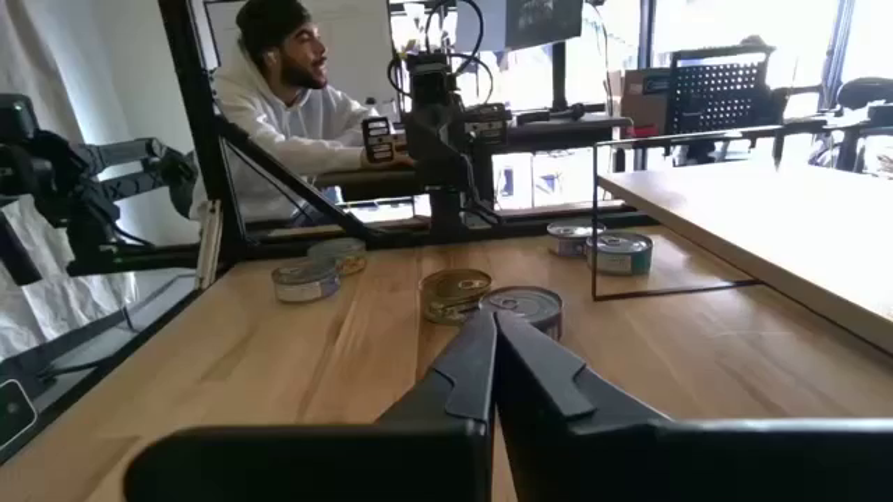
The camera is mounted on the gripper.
Question: Who's farther from the camera here, the silver lid at 621,243 or the silver-lidded tin at 535,301?
Answer: the silver lid

Question: How wide does the hand have to open to take the gold-lidded tin at 454,287?
Answer: 6.9 cm

Question: From where this photo was taken, how far away is the gold-lidded tin at 454,287?
Answer: 51.8 cm

